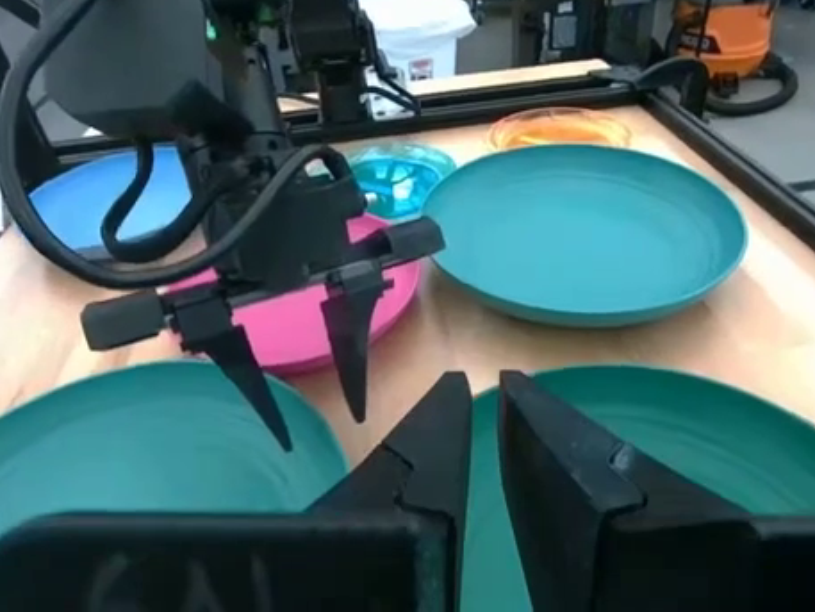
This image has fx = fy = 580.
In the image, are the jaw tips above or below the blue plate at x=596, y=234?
below
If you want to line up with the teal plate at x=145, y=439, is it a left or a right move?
left
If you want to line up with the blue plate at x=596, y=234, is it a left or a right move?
right
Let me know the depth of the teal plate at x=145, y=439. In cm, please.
34.5
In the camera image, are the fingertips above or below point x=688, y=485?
above
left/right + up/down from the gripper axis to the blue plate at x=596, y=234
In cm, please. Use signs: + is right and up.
[13.3, -6.8]
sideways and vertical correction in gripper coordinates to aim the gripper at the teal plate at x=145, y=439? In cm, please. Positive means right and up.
[-17.7, -14.6]
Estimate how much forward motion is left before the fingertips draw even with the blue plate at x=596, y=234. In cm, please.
37.8
